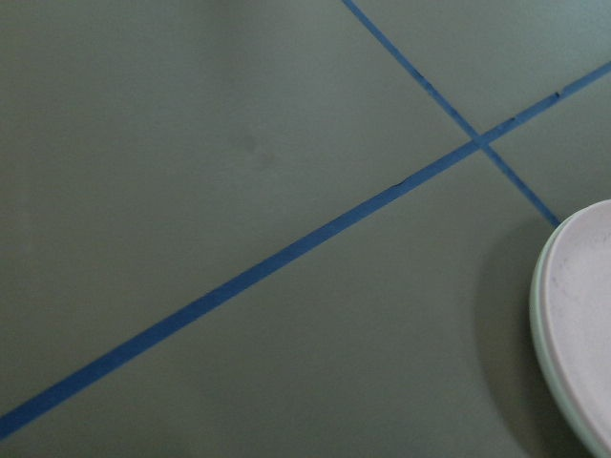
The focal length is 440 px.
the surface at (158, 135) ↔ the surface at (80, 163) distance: 55 millimetres
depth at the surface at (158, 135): 312 millimetres
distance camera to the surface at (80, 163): 289 millimetres
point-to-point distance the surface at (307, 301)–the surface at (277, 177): 93 millimetres
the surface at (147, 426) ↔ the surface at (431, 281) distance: 200 millimetres
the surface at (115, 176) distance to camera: 291 millimetres
